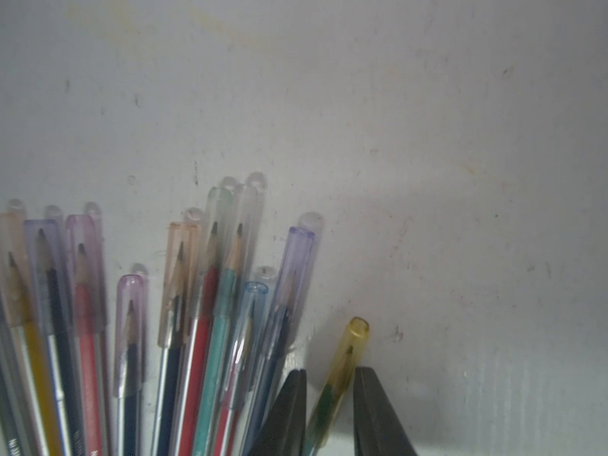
### What's the z-distance of the point at column 331, row 353 from the camera?
A) 6 centimetres
B) 10 centimetres
B

### What's the z-distance of the point at column 364, row 312 from the camera?
A) 6 centimetres
B) 9 centimetres
C) 16 centimetres
B

### What's the z-distance of the yellow cap at column 356, row 335 from the camera?
A) 2 centimetres
B) 4 centimetres
C) 9 centimetres
C

### What's the z-distance of the point at column 204, row 173 from the camera?
A) 7 centimetres
B) 15 centimetres
C) 11 centimetres
D) 22 centimetres
C

